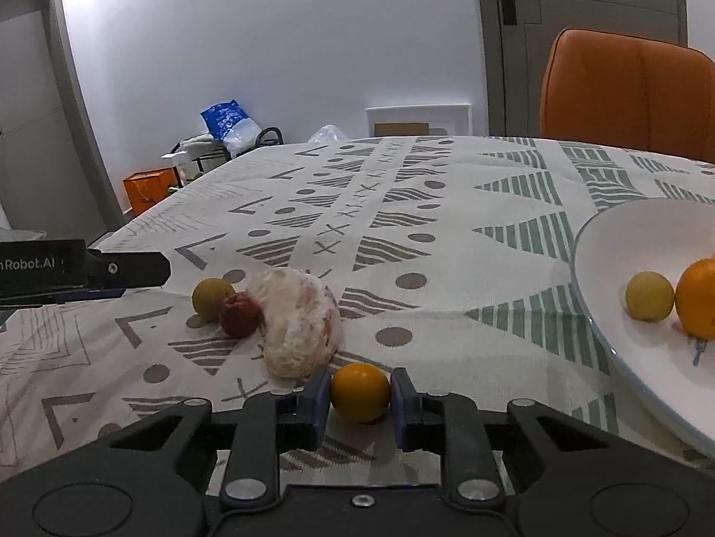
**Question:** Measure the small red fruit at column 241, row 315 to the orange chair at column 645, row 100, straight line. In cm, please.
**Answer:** 77.7

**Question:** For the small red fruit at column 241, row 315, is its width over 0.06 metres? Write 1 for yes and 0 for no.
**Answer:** 0

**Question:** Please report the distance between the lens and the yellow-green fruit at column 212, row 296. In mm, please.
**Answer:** 229

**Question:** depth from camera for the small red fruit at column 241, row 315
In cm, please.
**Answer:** 21.7

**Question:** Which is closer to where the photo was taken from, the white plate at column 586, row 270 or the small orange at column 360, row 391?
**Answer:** small orange

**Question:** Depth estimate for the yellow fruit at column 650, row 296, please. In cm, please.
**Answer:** 16.1

